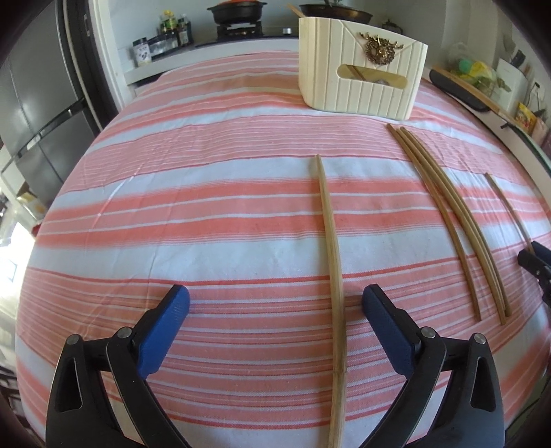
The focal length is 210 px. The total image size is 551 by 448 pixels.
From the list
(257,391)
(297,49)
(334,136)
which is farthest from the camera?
(297,49)

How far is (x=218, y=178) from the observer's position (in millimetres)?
164

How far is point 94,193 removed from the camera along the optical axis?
6.57 inches

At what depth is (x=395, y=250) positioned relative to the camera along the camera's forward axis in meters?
0.122

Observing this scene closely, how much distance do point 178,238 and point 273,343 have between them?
3.51 inches

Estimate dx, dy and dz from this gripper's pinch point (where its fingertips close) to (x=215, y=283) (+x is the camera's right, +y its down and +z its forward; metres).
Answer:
(-0.033, -0.003, -0.016)

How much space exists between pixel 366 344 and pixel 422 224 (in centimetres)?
9.8

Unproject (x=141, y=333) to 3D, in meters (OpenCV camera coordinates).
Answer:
(-0.053, 0.042, 0.065)

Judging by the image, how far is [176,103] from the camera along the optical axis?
0.272 metres

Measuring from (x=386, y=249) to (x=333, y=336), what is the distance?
6.5 centimetres

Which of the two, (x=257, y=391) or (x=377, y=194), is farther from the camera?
(x=377, y=194)

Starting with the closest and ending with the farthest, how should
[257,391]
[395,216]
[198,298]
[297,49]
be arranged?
[257,391] → [198,298] → [395,216] → [297,49]

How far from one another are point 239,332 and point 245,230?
0.209 ft

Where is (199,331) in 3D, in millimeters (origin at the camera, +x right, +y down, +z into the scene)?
(-39, 55, 98)

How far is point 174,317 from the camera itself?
0.088 meters

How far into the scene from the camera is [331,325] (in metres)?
0.100

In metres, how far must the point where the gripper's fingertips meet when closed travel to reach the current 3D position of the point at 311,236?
0.038

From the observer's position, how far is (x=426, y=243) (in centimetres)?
12.3

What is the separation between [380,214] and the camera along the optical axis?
5.49 inches

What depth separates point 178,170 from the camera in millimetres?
174

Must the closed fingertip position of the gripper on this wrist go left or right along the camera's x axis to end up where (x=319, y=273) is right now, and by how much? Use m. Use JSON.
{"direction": "right", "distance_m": 0.026}

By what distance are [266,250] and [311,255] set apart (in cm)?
2.7

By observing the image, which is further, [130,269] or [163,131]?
[163,131]

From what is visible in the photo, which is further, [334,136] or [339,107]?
[339,107]

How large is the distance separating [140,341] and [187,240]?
0.079 metres

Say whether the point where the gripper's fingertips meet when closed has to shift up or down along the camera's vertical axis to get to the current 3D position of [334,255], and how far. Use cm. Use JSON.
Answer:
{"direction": "up", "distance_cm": 1.8}

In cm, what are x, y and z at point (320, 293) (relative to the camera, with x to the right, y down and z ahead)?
(2.5, 3.6, 11.0)
